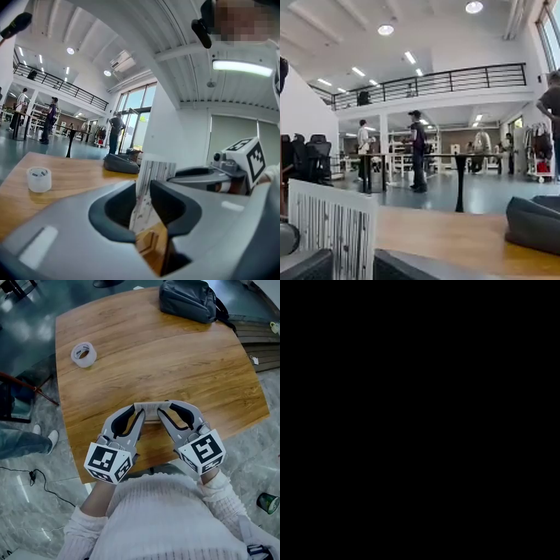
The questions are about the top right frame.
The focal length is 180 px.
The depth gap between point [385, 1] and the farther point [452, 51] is 1.5 metres.
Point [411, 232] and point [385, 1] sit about 5.5 metres from each other.
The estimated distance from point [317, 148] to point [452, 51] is 5.0 metres.
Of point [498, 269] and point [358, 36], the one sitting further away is point [358, 36].
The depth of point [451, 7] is 4.9 metres.
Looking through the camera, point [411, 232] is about 0.6 metres away.
